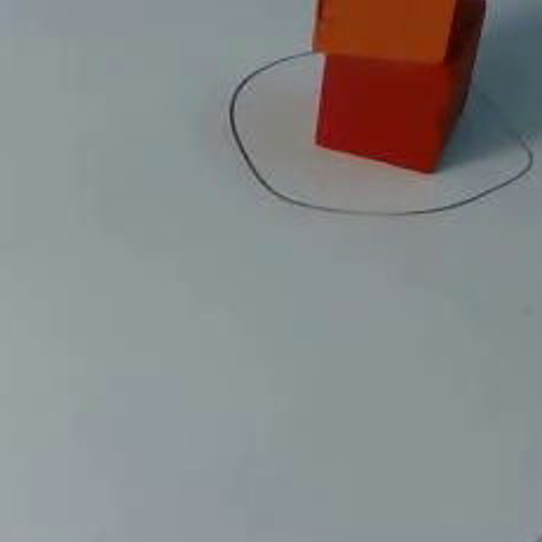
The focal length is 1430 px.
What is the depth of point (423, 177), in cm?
57.2
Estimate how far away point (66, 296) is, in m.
0.53
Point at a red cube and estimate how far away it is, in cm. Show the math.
Pixel: (390, 113)
Edges: (327, 57), (467, 88)
Size in the image = √((467 - 327)² + (88 - 57)²) = 143 px
Physical size ≈ 5.8 cm
Depth = focal length × physical size / size in the image = 1430 × 5.8 / 143 = 58.0 cm
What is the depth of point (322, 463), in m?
0.48
